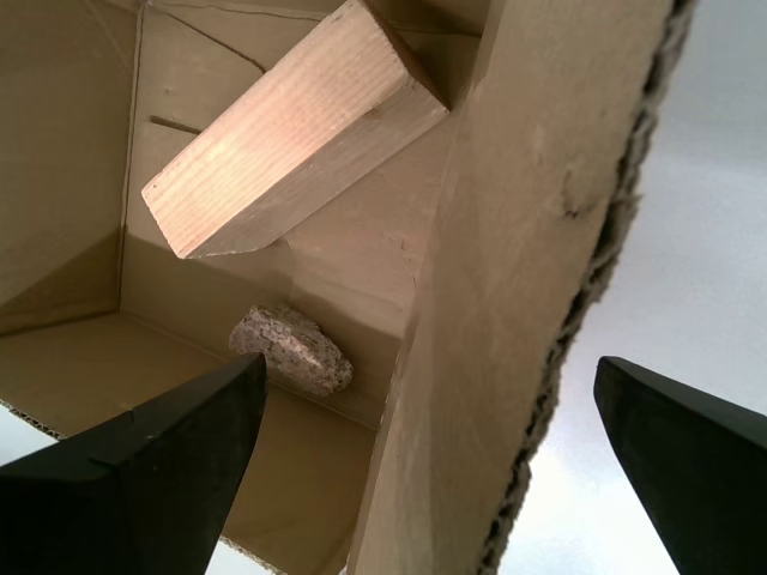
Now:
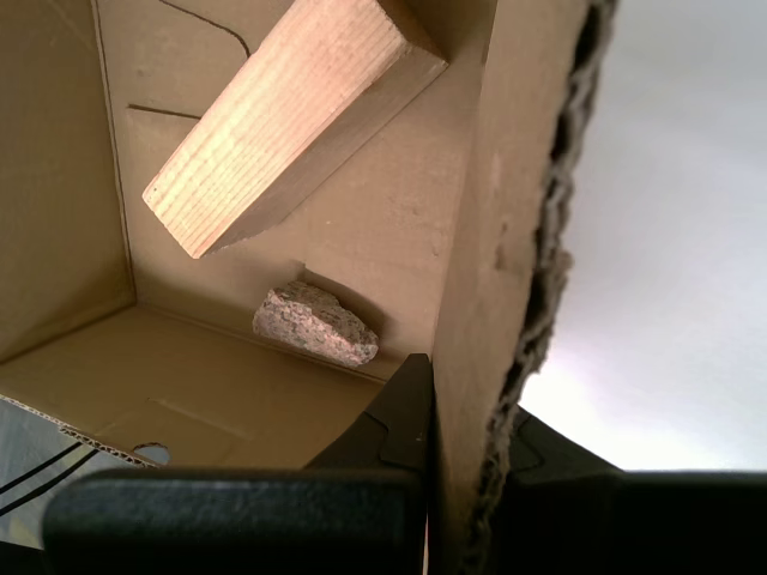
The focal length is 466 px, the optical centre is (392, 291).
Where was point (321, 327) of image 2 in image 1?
[298, 348]
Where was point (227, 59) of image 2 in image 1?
[248, 87]
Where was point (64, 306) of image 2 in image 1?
[44, 297]
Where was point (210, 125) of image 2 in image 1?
[218, 130]
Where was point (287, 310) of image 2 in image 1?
[266, 328]
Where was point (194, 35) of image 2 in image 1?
[223, 64]
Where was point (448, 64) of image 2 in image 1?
[449, 112]
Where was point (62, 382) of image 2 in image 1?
[22, 369]
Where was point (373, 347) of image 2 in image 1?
[346, 376]
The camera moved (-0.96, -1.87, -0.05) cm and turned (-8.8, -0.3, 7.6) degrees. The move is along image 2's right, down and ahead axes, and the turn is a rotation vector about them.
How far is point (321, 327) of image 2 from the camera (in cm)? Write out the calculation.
In image 1: (298, 348)
Lens distortion: small
Corrected for the turn = (298, 348) rotated by (8.8, 0.3, -7.6) degrees = (305, 288)
Parallax in y = 288 - 327 = -39 px
Pixels from centre = 288 - 291 = -3 px
Depth = (focal length · move down - pixels from centre · move ahead) / parallax = (466 · (-1.87) - (-3) · (-0.05)) / (-39) = (-871.42 - 0.15) / (-39) = -871.57 / (-39) = 22.3 cm
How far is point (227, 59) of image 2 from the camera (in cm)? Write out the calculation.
In image 1: (248, 87)
Lens distortion: small
Corrected for the turn = (248, 87) rotated by (8.8, 0.3, -7.6) degrees = (206, 19)
Parallax in y = 19 - 59 = -40 px
Pixels from centre = 19 - 291 = -272 px
Depth = (focal length · move down - pixels from centre · move ahead) / parallax = (466 · (-1.87) - (-272) · (-0.05)) / (-40) = (-871.42 - 13.6) / (-40) = -885.02 / (-40) = 22.1 cm
